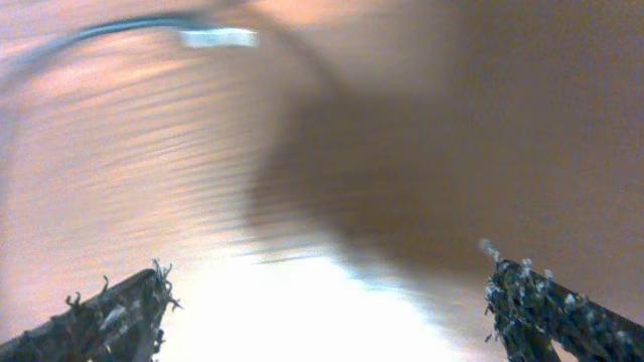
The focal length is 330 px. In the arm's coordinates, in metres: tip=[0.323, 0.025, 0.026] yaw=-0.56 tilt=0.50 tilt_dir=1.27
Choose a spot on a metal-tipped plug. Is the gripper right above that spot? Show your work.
Metal-tipped plug: at (219, 36)
Spot straight below the gripper: (332, 269)
Offset right in the image ≈ -0.050 m
Offset up in the image ≈ 0.100 m
Image right, in the arm's axes = (cos(yaw), sin(yaw)) = (cos(-0.56), sin(-0.56)) = (0.847, -0.531)
Image up, in the arm's axes = (-sin(yaw), cos(yaw)) = (0.531, 0.847)
Move = offset right × image right + offset up × image up = -0.050 × (0.847, -0.531) + 0.100 × (0.531, 0.847) = (0.011, 0.111) m
Target = tip + move = (0.323, 0.025) + (0.011, 0.111) = (0.334, 0.136) m
Distance to move = √(0.011² + 0.111²) = 0.112 m
Lined up (within 0.02 m)? 0.112 ≥ 0.02, so no
